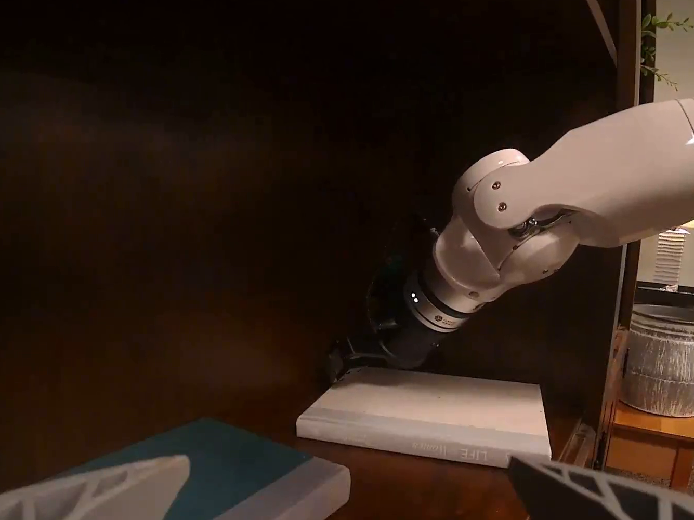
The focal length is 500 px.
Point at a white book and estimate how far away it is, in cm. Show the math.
Pixel: (385, 409)
Opposite edges: (314, 402), (547, 429)
Size in the image = √((547 - 314)² + (429 - 402)²) = 235 px
Actual size ≈ 23.7 cm
Distance = focal length · actual size / size in the image = 500 · 23.7 / 235 = 50.4 cm
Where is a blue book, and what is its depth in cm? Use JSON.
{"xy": [251, 495], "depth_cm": 34.1}
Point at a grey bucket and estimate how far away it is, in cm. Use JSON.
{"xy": [672, 373], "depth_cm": 129.5}
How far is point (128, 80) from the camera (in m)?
0.354
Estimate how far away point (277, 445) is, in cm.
41.5
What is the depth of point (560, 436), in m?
0.517
